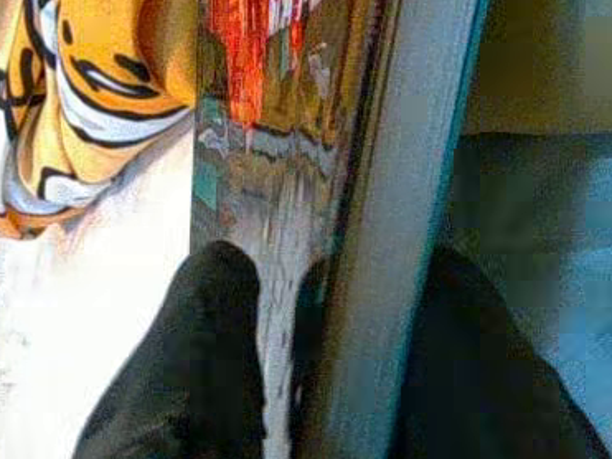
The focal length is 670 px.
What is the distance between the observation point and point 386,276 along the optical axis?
68mm

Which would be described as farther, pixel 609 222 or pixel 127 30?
pixel 127 30

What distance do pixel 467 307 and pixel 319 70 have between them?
0.113 ft

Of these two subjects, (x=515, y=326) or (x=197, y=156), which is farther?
(x=197, y=156)

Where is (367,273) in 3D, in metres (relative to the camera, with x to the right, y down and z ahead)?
(0.006, 0.004, 0.067)

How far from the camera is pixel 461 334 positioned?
7.0 centimetres

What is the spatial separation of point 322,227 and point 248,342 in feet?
0.05

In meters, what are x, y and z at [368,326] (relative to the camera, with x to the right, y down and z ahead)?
(0.006, 0.010, 0.068)

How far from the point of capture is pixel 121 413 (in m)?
0.07

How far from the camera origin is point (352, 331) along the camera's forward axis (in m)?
0.07

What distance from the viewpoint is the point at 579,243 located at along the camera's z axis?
0.09 m

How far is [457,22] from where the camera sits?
0.214 ft

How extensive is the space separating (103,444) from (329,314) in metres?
0.03

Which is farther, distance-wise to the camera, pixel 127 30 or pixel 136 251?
pixel 136 251

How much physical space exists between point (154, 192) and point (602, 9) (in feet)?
0.69

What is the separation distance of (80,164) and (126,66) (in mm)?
93

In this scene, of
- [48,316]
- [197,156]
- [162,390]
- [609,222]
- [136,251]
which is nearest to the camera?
[162,390]

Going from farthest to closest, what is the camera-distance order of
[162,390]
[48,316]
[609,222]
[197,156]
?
[48,316]
[197,156]
[609,222]
[162,390]

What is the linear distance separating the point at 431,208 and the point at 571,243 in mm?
37

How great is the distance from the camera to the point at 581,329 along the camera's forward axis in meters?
0.09

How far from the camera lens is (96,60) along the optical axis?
21.3cm

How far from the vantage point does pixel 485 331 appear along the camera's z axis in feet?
0.23

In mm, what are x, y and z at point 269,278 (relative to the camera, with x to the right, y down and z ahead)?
(-6, 7, 100)
